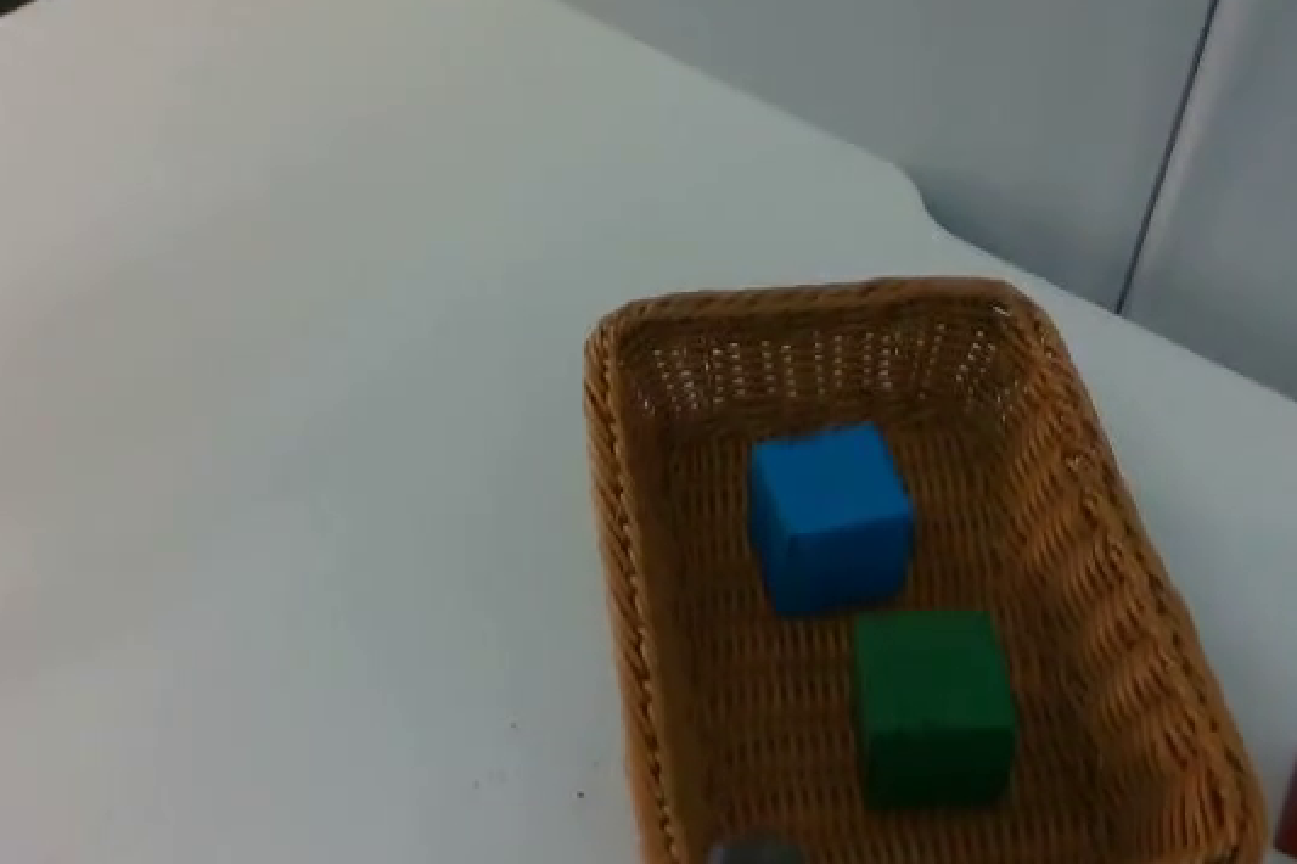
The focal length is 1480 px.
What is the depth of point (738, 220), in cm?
75.4
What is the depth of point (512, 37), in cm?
85.6
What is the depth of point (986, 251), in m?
0.742
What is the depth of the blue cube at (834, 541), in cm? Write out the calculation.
True size ≈ 6.8 cm
Opposite edges: (815, 434), (846, 607)
Size in the image = √((846 − 815)² + (607 − 434)²) = 176 px
Depth = focal length × true size ÷ size in the image = 1480 × 6.8 ÷ 176 = 57.2 cm
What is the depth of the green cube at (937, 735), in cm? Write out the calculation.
True size ≈ 6.7 cm
Opposite edges: (930, 612), (941, 804)
Size in the image = √((941 − 930)² + (804 − 612)²) = 192 px
Depth = focal length × true size ÷ size in the image = 1480 × 6.7 ÷ 192 = 51.6 cm
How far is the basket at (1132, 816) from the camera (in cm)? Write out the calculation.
True size ≈ 19.6 cm
Opposite edges: (614, 645), (1167, 574)
Size in the image = √((1167 − 614)² + (645 − 574)²) = 558 px
Depth = focal length × true size ÷ size in the image = 1480 × 19.6 ÷ 558 = 52.0 cm
